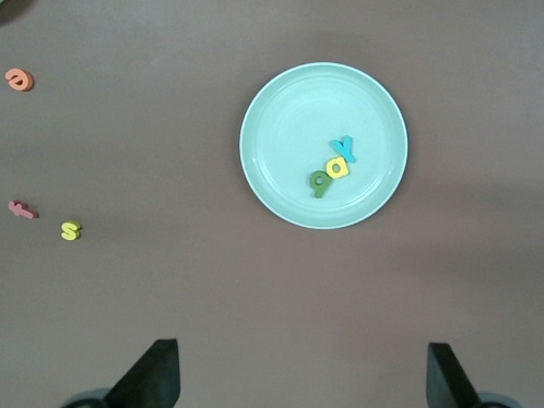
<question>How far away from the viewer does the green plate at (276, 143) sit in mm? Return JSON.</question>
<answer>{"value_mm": 519}</answer>
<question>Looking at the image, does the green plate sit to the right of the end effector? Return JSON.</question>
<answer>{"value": false}</answer>
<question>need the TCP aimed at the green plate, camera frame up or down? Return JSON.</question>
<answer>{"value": "up"}</answer>
